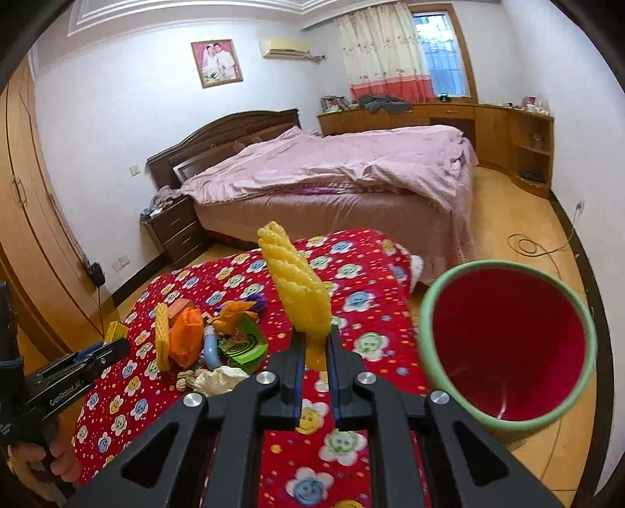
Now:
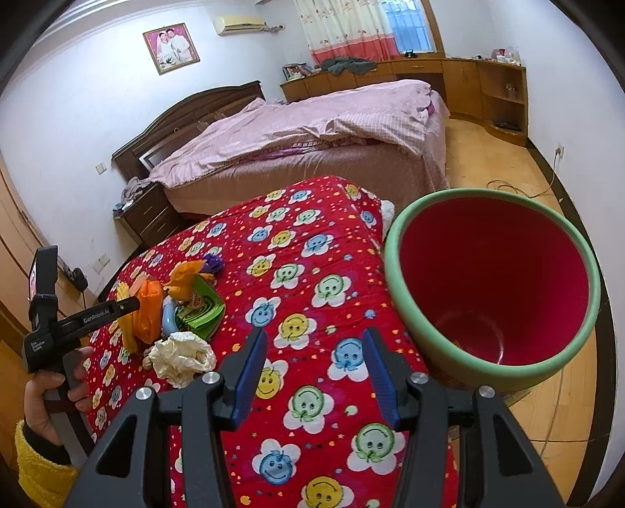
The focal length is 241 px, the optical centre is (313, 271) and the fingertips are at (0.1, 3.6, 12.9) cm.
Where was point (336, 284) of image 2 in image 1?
[375, 341]
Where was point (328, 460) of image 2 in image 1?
[356, 487]
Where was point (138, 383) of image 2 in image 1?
[169, 401]
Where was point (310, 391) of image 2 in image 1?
[346, 431]
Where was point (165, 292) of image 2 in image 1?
[204, 320]
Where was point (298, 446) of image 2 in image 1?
[331, 475]
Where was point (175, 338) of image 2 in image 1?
[226, 372]
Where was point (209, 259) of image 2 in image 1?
[256, 299]
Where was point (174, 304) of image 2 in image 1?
[216, 335]
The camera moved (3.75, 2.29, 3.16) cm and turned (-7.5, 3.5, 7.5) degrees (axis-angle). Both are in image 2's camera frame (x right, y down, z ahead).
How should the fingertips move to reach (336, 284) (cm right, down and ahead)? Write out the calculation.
In image 1: (375, 341)
Lens distortion: too large to triangulate
Depth ≈ 23.2 cm
Right of the camera = (x − centre x) × depth ÷ focal length = (336 − 313) × 23.2 ÷ 241 = 2.2 cm
Down from the camera = (y − centre y) × depth ÷ focal length = (284 − 271) × 23.2 ÷ 241 = 1.3 cm
Offset = (right, down, depth) − fingertips = (2.2, 1.3, 23.2) − (0.1, 3.6, 12.9) = (2.1, -2.3, 10.3) cm
Between the fingers? no
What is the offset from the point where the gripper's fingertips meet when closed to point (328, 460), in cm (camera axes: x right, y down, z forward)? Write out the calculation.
In image 1: (356, 487)
Lens distortion: too large to triangulate
Depth ≈ 12.7 cm
Right of the camera ≈ 1.0 cm
Down from the camera ≈ 12.9 cm
Offset = (right, down, depth) − fingertips = (1.0, 12.9, 12.7) − (0.1, 3.6, 12.9) = (0.9, 9.3, -0.2) cm
Between the fingers? no
